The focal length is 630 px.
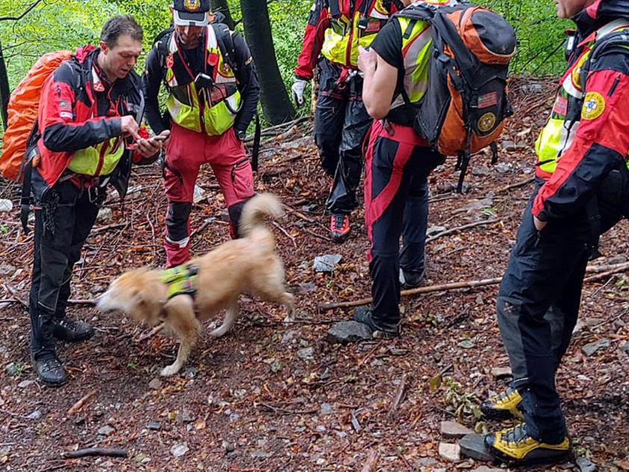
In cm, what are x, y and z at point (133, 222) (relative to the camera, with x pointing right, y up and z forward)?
(-223, 17, 769)

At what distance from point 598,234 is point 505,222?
11.6 feet

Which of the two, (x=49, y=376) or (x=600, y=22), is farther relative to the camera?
(x=49, y=376)

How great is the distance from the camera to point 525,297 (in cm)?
352

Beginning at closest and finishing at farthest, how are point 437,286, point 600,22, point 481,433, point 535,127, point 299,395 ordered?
1. point 600,22
2. point 481,433
3. point 299,395
4. point 437,286
5. point 535,127

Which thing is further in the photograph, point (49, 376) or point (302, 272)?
point (302, 272)

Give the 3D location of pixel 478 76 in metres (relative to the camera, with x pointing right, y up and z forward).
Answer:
(1.05, 1.02, 4.14)

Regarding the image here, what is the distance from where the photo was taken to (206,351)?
543 cm

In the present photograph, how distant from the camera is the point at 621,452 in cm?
378

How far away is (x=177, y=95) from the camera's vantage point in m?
5.47

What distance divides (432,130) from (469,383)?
71.5 inches

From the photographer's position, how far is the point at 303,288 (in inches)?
244

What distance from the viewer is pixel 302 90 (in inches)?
267

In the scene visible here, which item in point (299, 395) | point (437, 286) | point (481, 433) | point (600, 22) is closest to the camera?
point (600, 22)

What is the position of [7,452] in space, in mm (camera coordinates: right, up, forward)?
(-2255, -1596, 4523)

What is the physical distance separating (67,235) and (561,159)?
3682mm

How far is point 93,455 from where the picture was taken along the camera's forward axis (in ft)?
14.4

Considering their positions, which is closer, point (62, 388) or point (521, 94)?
point (62, 388)

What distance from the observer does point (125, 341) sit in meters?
5.76

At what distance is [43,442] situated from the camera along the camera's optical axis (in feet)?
15.1

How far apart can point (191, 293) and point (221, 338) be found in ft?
2.87

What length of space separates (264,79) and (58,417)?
21.4 feet

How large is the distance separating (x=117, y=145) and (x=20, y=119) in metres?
0.81
